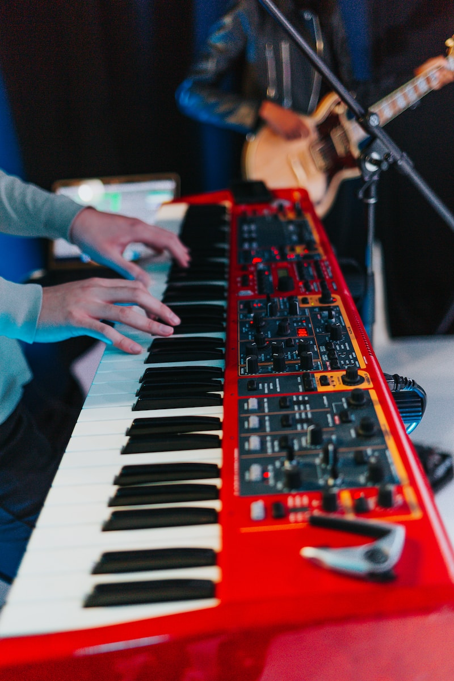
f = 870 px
Q1. Camera-to-white piano key at (x=88, y=581) range? Answer in m. Format: JSON
A1. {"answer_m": 0.638}

Q2. What's the distance to the black piano key at (x=149, y=592) from the camera position? Answer in m. Format: JSON
A2. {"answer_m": 0.623}

Q3. Which sits in front relative to the camera, the spot at (x=15, y=327) or the metal clamp at (x=362, y=554)? Format: JSON
A3. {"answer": "metal clamp at (x=362, y=554)"}

